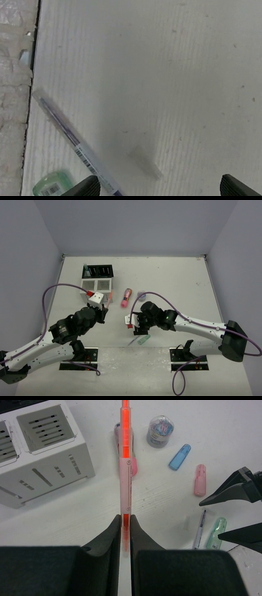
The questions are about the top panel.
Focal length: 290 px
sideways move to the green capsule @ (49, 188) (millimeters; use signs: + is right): -84
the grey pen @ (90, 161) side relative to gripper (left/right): left
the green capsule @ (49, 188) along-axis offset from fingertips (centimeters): 3.0
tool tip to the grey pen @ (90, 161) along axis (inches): 2.1
